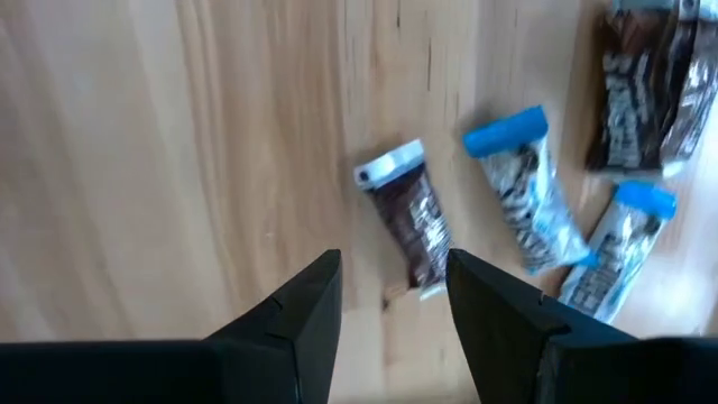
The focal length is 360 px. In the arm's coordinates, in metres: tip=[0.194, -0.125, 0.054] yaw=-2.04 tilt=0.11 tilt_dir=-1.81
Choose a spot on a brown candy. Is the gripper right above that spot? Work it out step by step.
Brown candy: at (410, 229)
Spot straight below the gripper: (375, 200)
Gap right in the picture: about 0.016 m
Gap up in the picture: about -0.014 m
Picture right, in the arm's axes = (cos(yaw), sin(yaw)) = (cos(-2.04), sin(-2.04)) = (-0.452, -0.892)
Picture up, in the arm's axes = (-sin(yaw), cos(yaw)) = (0.892, -0.452)
Move = gap right * picture right + gap up * picture up = 0.016 * (-0.452, -0.892) + (-0.014) * (0.892, -0.452) = (-0.020, -0.008) m
Target = tip + move = (0.194, -0.125) + (-0.020, -0.008) = (0.174, -0.133) m
Length of the move = sqrt((-0.020)^2 + (-0.008)^2) = 0.022 m
Lined up (within 0.02 m)? 0.022 >= 0.02, so no
